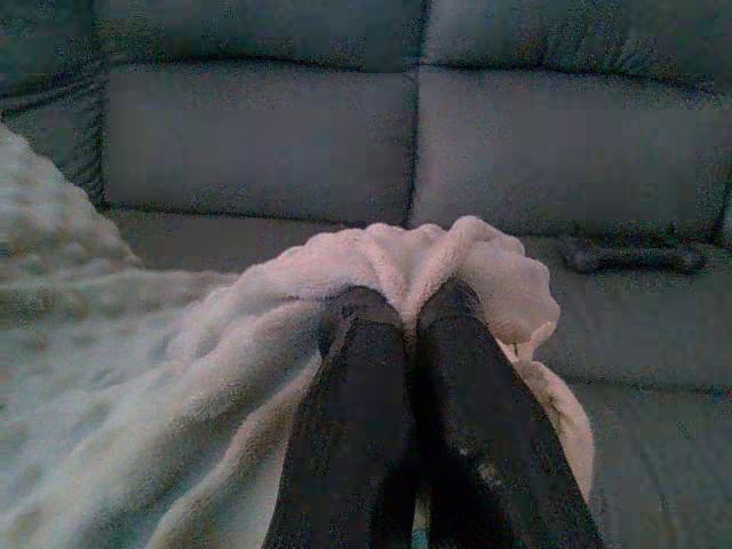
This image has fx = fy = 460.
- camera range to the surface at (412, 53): 76.5 cm
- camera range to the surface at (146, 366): 13.1 cm
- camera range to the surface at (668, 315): 63.5 cm
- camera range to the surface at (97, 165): 80.7 cm
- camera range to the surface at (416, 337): 8.3 cm
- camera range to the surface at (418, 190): 80.2 cm
